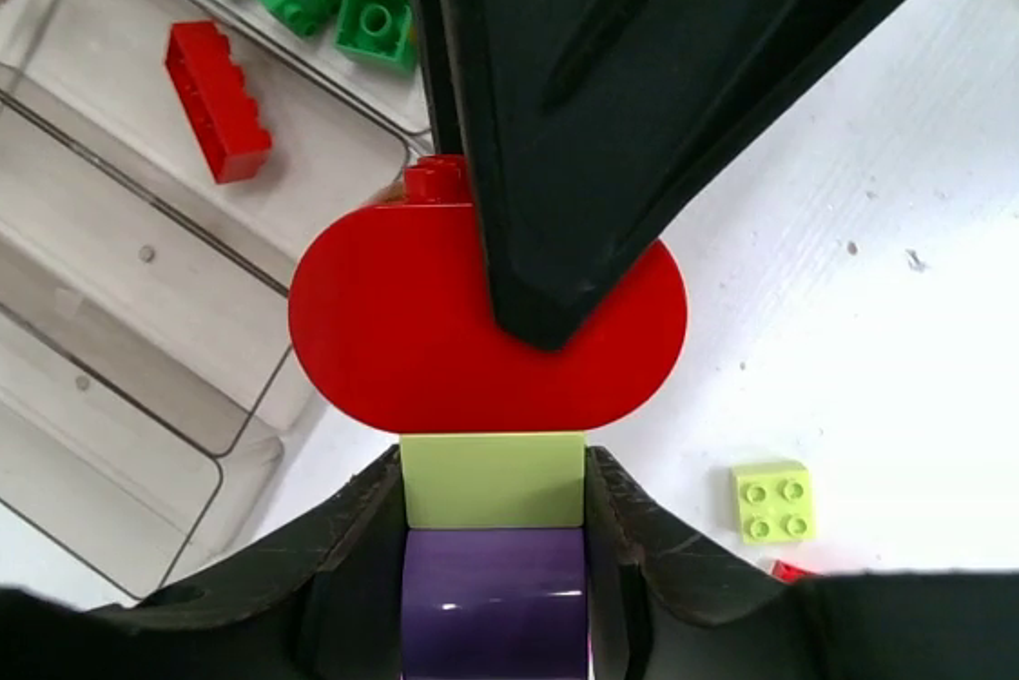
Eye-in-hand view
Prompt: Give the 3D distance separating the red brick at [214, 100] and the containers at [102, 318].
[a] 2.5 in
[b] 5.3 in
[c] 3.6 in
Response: b

